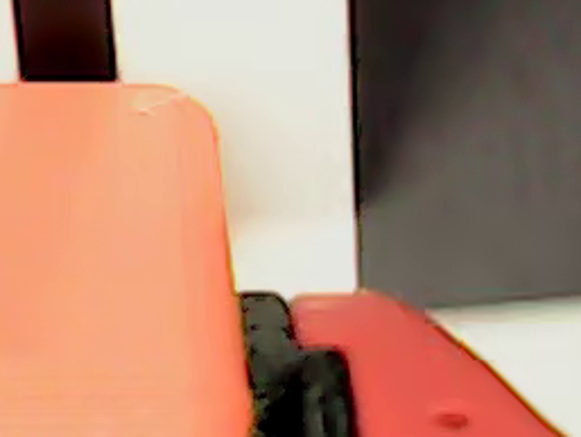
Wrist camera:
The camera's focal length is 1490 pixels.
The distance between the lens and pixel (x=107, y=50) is 6.4 centimetres.
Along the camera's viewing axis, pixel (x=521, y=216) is 6.7 centimetres out.
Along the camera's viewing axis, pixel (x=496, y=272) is 6.8 centimetres out.
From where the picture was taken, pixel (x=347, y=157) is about 6.6 centimetres away.
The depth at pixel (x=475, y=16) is 6.4 centimetres.
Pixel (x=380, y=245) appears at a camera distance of 6.8 centimetres.
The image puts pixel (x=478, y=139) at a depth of 6.6 centimetres.
